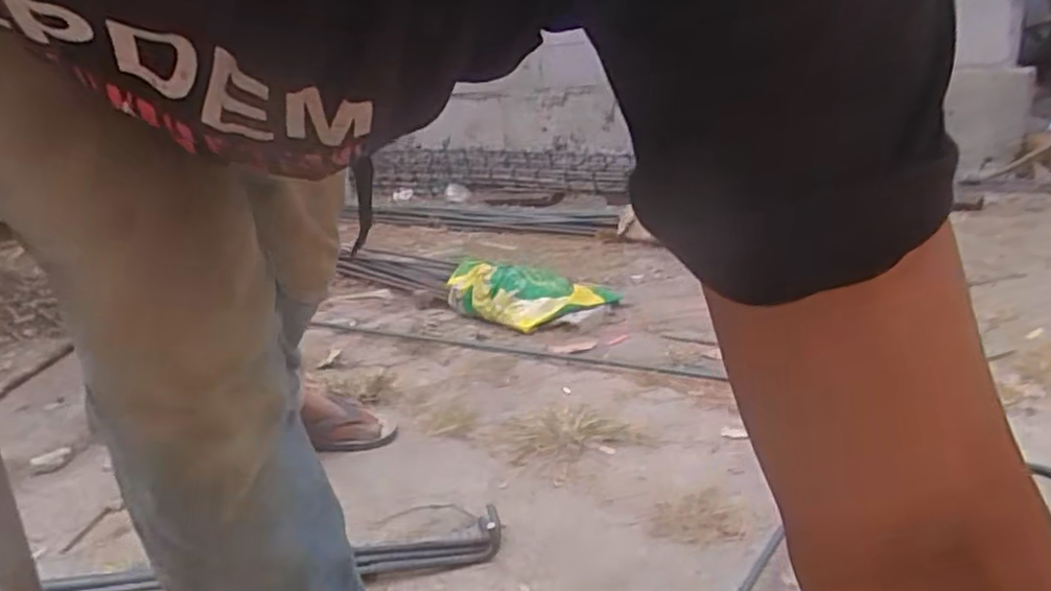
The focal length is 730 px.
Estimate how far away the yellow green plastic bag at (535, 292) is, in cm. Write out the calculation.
Edge pixels: (458, 264), (617, 303)
Real size ≈ 38.9 cm
Size in pixels = √((617 - 458)² + (303 - 264)²) = 164 px
Distance from the camera = focal length · real size / size in pixels = 730 · 38.9 / 164 = 173.2 cm
